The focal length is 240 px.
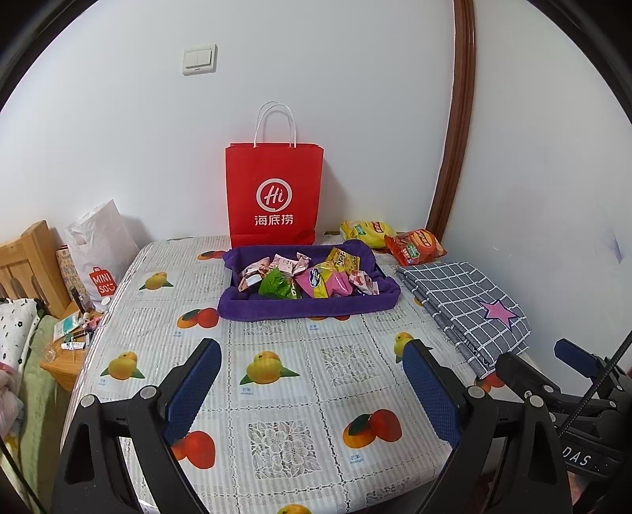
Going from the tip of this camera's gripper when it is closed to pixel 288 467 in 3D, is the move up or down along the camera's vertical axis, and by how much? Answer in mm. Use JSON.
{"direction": "down", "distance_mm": 192}

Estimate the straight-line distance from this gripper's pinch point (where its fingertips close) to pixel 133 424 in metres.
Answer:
0.099

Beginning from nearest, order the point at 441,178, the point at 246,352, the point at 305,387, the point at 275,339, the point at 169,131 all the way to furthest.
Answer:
1. the point at 305,387
2. the point at 246,352
3. the point at 275,339
4. the point at 169,131
5. the point at 441,178

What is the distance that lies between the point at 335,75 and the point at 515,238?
0.672 metres

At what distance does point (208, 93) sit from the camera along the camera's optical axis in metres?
0.453

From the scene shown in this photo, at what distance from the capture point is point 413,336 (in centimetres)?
41.8

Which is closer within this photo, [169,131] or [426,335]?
[426,335]

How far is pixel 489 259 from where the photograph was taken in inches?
23.94

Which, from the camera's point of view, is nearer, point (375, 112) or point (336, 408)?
point (336, 408)

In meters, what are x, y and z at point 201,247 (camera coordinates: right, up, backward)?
(-0.308, 0.074, -0.628)

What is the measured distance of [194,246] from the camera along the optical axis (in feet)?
2.070

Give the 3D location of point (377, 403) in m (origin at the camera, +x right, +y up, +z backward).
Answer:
(0.094, -0.183, -0.303)

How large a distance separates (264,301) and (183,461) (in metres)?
0.292

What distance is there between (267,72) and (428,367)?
68.4 centimetres

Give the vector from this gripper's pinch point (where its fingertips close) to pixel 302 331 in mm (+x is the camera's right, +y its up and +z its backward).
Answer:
(-16, -65, -284)

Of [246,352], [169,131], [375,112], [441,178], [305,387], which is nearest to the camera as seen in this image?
[305,387]

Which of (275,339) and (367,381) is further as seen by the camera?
(275,339)

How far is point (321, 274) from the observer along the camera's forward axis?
0.460 meters

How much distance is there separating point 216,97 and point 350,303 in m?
0.600

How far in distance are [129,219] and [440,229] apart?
1.080 m

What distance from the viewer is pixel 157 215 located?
0.612m

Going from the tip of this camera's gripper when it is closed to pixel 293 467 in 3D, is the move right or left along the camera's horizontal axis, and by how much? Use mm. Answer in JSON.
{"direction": "left", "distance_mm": 21}

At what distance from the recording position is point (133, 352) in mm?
317

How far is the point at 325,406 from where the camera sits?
0.296 metres

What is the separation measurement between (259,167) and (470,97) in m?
0.734

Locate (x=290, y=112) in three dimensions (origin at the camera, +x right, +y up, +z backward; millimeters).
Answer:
(-55, 426, -538)

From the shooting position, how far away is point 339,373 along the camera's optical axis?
0.344 metres
